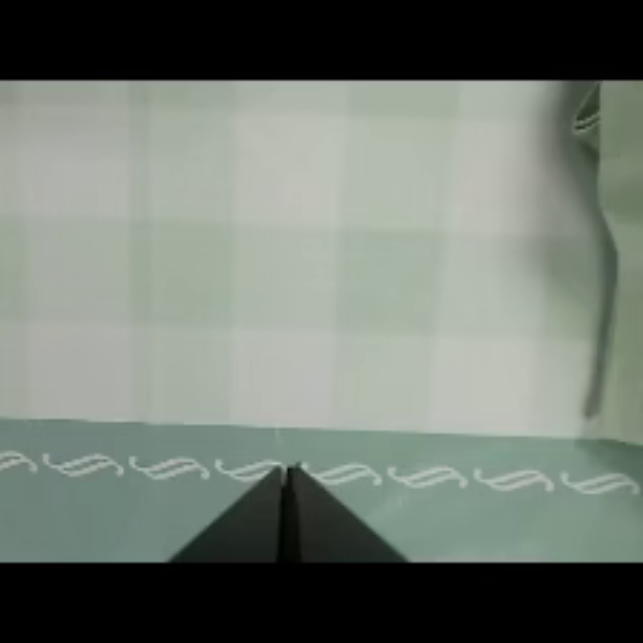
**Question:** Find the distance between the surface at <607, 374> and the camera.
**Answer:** 28 centimetres

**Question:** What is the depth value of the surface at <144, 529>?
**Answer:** 29 centimetres

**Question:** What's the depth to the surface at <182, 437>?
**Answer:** 28 centimetres

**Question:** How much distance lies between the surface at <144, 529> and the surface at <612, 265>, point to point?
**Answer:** 23 centimetres

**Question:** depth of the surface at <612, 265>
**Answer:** 27 centimetres

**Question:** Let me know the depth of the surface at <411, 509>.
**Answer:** 29 centimetres

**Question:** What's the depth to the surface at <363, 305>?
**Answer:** 27 centimetres

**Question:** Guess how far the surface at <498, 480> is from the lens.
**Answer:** 29 centimetres

